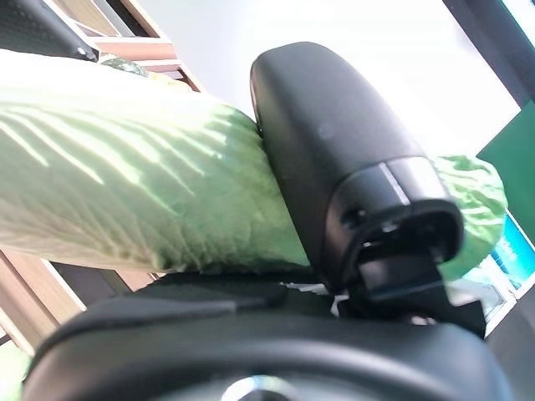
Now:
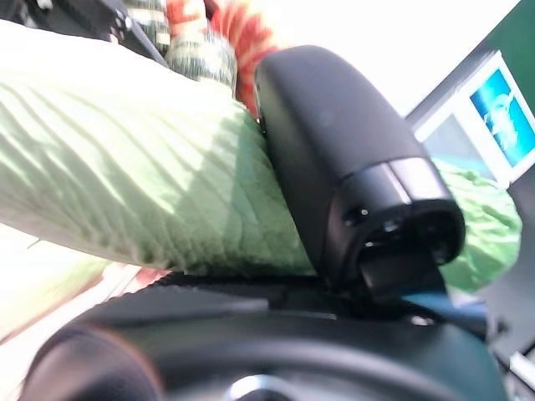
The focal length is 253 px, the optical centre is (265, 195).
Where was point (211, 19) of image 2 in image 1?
hidden
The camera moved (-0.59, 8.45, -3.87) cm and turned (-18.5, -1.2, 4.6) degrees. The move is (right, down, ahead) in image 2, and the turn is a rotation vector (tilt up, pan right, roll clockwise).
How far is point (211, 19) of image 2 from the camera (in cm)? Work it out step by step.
In image 1: hidden, so can't triangulate
Estimated depth ≈ 54.4 cm
